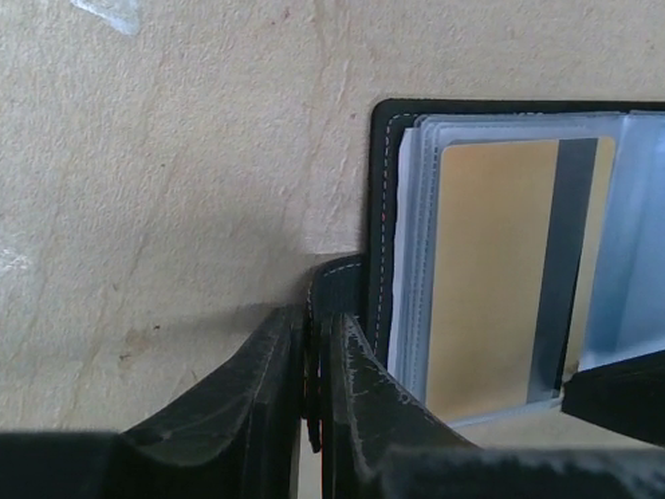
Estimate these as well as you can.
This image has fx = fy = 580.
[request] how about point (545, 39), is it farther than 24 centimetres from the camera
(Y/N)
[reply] N
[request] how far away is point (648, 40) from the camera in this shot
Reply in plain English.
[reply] The distance from the camera to point (648, 40) is 16.3 centimetres.
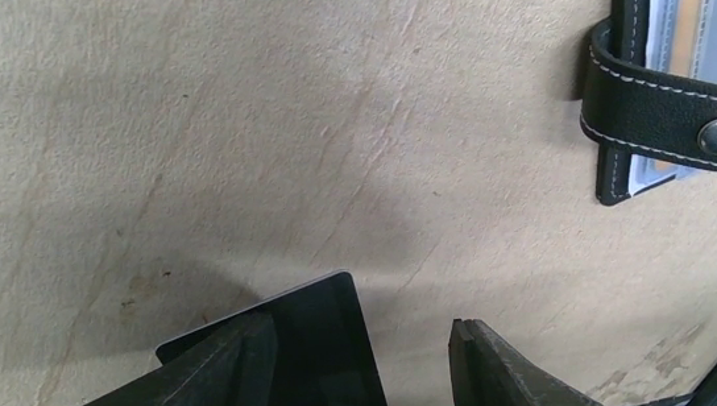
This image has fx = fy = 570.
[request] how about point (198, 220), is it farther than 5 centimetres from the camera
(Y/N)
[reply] Y
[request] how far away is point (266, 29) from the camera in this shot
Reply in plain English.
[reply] The distance from the camera to point (266, 29) is 11.1 centimetres.
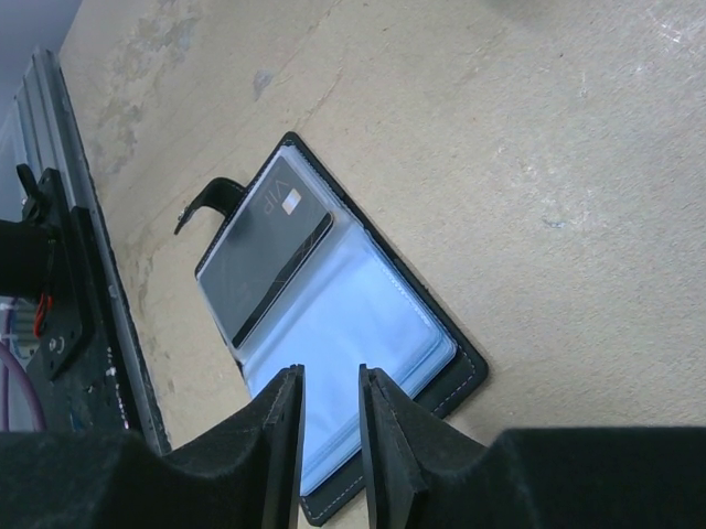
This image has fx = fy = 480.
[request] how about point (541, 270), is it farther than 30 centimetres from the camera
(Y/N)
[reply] N
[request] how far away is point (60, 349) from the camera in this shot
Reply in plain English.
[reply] The distance from the camera to point (60, 349) is 36.2 centimetres.
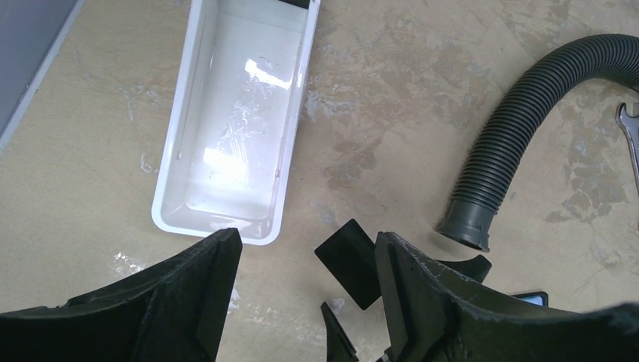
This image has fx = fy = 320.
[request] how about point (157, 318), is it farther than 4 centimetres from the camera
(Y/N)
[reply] Y
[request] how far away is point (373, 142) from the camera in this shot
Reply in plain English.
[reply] The distance from the camera to point (373, 142) is 33.7 centimetres.
